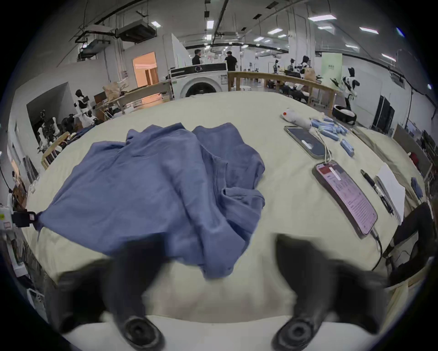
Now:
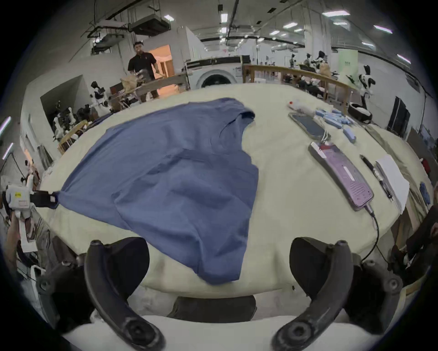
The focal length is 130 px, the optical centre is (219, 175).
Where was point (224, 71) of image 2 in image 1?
[209, 79]
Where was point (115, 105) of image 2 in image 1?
[98, 115]
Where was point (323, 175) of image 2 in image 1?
[331, 203]
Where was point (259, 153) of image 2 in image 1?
[263, 184]
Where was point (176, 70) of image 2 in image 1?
[161, 77]
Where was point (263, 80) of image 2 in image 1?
[247, 87]
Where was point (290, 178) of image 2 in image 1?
[300, 214]
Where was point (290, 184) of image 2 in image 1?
[300, 222]
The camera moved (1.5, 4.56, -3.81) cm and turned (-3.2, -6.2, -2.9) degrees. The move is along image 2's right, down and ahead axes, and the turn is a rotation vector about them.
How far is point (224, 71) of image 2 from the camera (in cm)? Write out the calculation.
Match in image 1: (209, 79)
Lens distortion: too large to triangulate
Depth by eye ~ 108.1 cm
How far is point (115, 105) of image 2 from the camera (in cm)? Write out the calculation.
Match in image 1: (98, 115)
Lens distortion: too large to triangulate
Depth by eye ~ 307.3 cm
